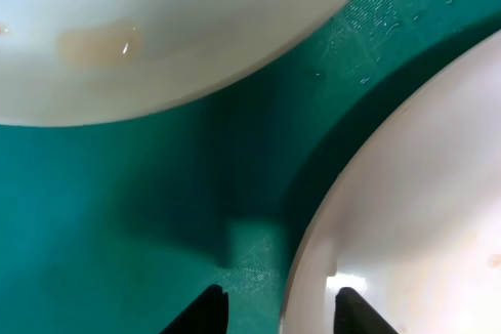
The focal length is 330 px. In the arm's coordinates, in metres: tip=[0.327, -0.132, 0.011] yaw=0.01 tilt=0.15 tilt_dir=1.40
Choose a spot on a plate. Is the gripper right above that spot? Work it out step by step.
Plate: at (465, 184)
Going straight down, the gripper lands at: (277, 275)
Error right in the picture ≈ 0.055 m
Error up in the picture ≈ 0.032 m
Picture right, in the arm's axes = (cos(yaw), sin(yaw)) = (cos(0.01), sin(0.01)) = (1.000, 0.010)
Picture up, in the arm's axes = (-sin(yaw), cos(yaw)) = (-0.010, 1.000)
Move = error right × picture right + error up × picture up = 0.055 × (1.000, 0.010) + 0.032 × (-0.010, 1.000) = (0.055, 0.033) m
New position = tip + move = (0.327, -0.132) + (0.055, 0.033) = (0.382, -0.099) m
Distance to move = √(0.055² + 0.033²) = 0.064 m
Lined up (within 0.02 m)? 0.064 ≥ 0.02, so no
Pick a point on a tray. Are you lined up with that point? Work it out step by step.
Tray: at (106, 205)
Going straight down, the gripper lands at: (277, 275)
Error right in the picture ≈ -0.052 m
Error up in the picture ≈ 0.025 m
Picture right, in the arm's axes = (cos(yaw), sin(yaw)) = (cos(0.01), sin(0.01)) = (1.000, 0.010)
Picture up, in the arm's axes = (-sin(yaw), cos(yaw)) = (-0.010, 1.000)
Move = error right × picture right + error up × picture up = -0.052 × (1.000, 0.010) + 0.025 × (-0.010, 1.000) = (-0.052, 0.024) m
New position = tip + move = (0.327, -0.132) + (-0.052, 0.024) = (0.275, -0.108) m
Distance to move = √((-0.052)² + 0.024²) = 0.057 m
Lined up (within 0.02 m)? 0.057 ≥ 0.02, so no
